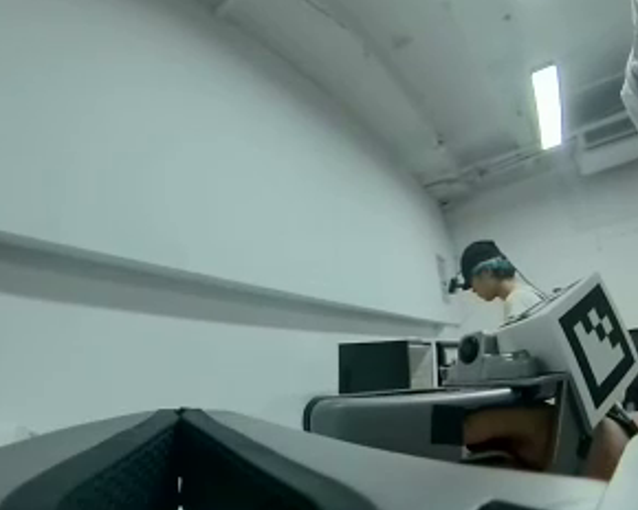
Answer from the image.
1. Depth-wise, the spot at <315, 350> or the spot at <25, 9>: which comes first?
The spot at <25, 9>.
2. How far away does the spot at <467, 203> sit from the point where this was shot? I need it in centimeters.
456.5cm.
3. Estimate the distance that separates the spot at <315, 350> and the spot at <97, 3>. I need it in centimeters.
207.8cm.
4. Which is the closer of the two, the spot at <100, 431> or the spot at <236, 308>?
The spot at <100, 431>.
